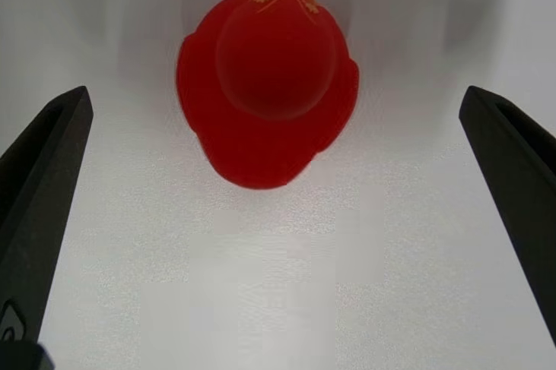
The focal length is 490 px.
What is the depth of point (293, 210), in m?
0.15
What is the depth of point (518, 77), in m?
0.14
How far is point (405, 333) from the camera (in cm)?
16.0
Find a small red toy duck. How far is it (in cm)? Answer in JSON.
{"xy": [266, 67], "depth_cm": 10.4}
